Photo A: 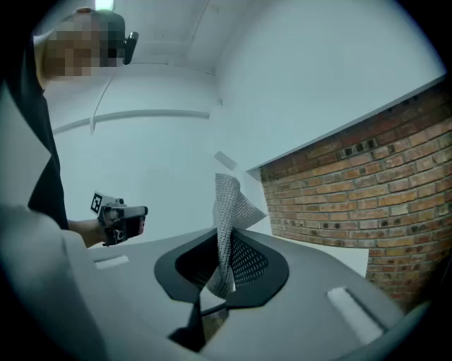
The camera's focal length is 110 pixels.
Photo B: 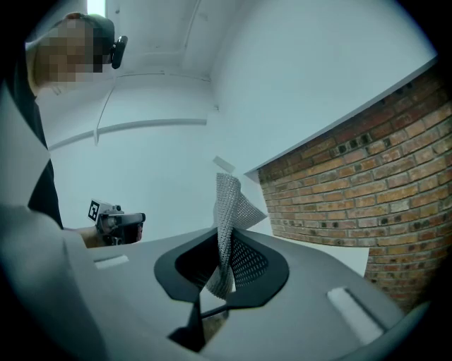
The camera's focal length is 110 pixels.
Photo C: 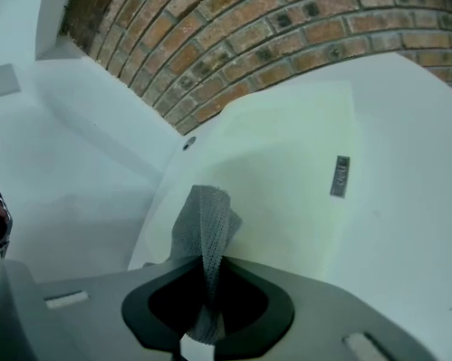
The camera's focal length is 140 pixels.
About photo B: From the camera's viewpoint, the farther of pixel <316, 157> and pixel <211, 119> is pixel <211, 119>.
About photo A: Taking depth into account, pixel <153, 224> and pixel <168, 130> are 81.6 cm apart.
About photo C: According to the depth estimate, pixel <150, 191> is 44.2 cm from the camera.
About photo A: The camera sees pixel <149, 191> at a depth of 70.3 cm.
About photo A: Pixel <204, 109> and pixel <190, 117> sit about 17.3 cm from each other.
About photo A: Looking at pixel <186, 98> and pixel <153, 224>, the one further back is pixel <186, 98>.
